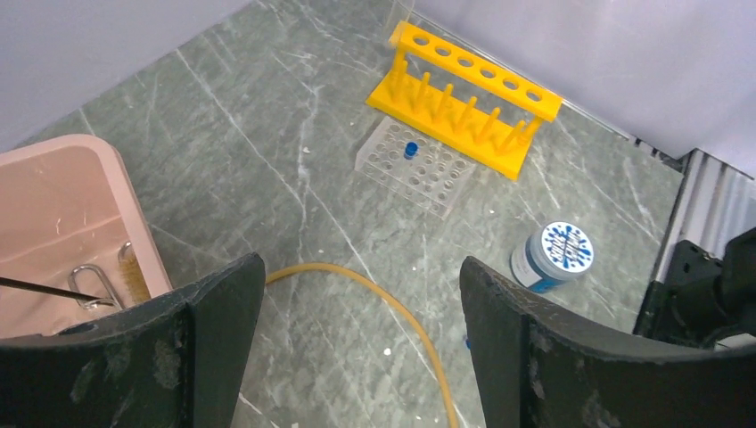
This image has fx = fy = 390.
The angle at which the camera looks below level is 61°.
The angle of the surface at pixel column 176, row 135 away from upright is 90°.
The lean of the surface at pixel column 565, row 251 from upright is 89°.
